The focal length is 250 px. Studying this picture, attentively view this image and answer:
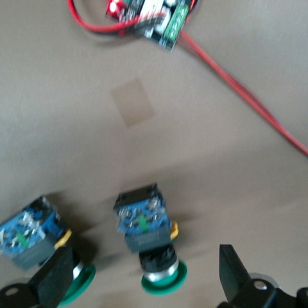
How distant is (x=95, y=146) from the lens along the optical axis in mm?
192

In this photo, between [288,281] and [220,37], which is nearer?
[220,37]

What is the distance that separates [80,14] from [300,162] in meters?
0.20

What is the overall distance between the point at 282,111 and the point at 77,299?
0.787 ft

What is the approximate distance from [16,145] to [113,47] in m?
0.10

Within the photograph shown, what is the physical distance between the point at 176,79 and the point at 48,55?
0.09 m

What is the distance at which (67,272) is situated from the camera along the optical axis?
5.75 inches

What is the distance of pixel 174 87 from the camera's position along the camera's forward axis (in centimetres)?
18.1

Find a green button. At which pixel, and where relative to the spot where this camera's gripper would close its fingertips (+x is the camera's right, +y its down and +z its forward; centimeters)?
(146,239), offset (-0.1, -0.1, 1.9)

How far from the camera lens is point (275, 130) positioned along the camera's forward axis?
7.46 inches

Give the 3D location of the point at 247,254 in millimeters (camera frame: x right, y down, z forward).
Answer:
(83, 90, 217)

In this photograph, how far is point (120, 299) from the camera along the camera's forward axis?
22.8cm

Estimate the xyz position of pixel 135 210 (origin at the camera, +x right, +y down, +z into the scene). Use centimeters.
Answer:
(-1.3, 4.1, 17.9)

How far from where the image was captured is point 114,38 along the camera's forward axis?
0.567ft

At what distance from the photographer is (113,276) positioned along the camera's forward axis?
22.2cm

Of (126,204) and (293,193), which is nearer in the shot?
(126,204)

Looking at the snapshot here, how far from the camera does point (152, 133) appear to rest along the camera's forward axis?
19.0cm
